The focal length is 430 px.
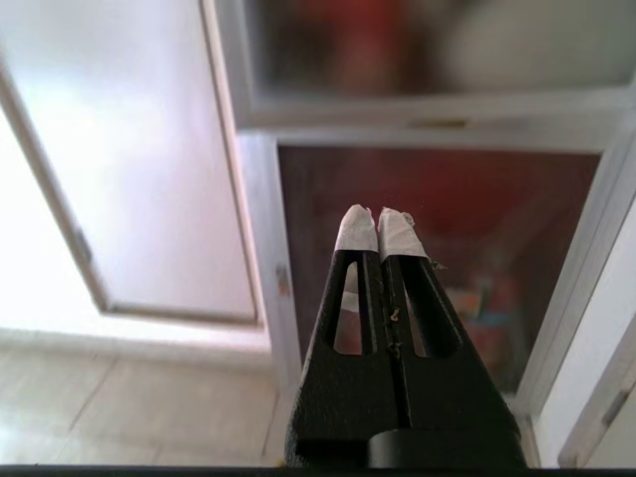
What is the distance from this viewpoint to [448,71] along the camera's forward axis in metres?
0.610

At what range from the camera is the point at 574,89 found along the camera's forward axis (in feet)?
1.857

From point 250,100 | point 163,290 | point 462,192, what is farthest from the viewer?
point 163,290

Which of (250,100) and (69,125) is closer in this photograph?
(250,100)

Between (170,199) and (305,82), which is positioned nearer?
(305,82)

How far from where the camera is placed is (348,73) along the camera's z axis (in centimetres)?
66.1

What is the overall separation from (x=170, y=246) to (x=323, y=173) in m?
0.627

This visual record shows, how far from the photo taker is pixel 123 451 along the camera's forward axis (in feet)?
3.940

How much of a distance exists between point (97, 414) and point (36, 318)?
0.407 metres

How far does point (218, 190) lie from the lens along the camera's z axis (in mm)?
1071

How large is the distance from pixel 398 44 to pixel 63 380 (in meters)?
1.417

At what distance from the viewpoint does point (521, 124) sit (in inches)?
25.24

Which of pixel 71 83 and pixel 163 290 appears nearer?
pixel 71 83

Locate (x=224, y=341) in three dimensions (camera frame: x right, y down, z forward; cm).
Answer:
(-28.8, 32.2, 135.0)

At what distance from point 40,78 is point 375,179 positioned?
2.640 feet

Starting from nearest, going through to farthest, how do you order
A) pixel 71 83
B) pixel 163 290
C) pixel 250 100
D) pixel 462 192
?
pixel 250 100 < pixel 462 192 < pixel 71 83 < pixel 163 290

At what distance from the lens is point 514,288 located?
2.650ft

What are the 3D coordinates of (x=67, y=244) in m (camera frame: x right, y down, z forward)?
(-0.702, 0.018, 1.235)

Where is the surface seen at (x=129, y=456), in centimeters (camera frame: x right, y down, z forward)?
(-51.5, 59.7, 119.1)

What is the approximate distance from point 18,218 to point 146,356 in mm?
563

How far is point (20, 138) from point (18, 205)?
0.204m

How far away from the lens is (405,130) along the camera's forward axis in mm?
686

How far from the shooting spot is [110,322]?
139.9 cm
